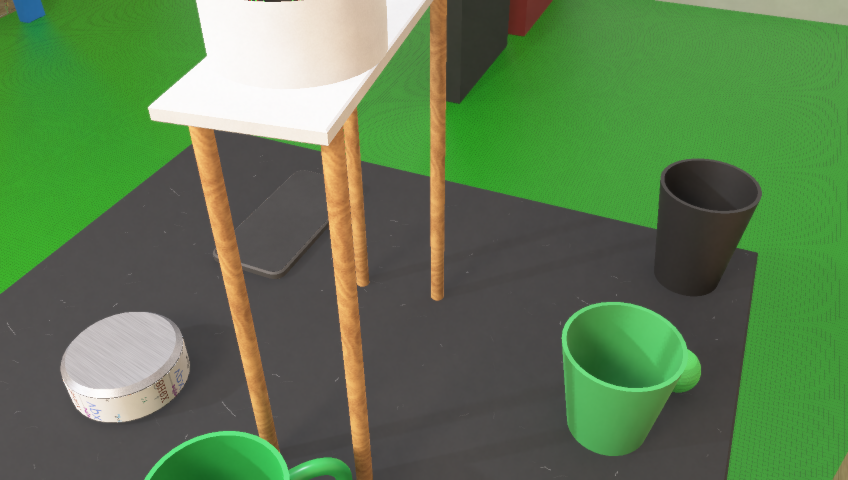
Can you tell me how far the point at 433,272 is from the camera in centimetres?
62.3

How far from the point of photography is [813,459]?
1.494m

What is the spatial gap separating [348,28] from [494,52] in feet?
8.610

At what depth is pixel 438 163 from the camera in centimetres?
55.6

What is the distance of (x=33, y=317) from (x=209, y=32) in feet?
1.302

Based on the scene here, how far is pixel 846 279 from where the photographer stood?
1.909m

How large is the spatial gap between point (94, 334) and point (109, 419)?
0.219ft

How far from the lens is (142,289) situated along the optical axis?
65.4cm

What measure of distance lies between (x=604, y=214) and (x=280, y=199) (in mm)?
1530

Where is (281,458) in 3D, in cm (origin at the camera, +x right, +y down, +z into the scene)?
(-8.0, 12.3, 42.9)

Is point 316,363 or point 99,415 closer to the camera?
point 99,415

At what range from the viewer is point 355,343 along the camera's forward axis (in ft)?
1.371

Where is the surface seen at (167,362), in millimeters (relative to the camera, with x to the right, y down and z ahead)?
(-182, 87, 542)

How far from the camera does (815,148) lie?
2.394 meters

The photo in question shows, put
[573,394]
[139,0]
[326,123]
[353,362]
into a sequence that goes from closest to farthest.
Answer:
[326,123] < [353,362] < [573,394] < [139,0]

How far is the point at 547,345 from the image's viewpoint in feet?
1.965

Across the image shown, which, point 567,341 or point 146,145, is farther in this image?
point 146,145
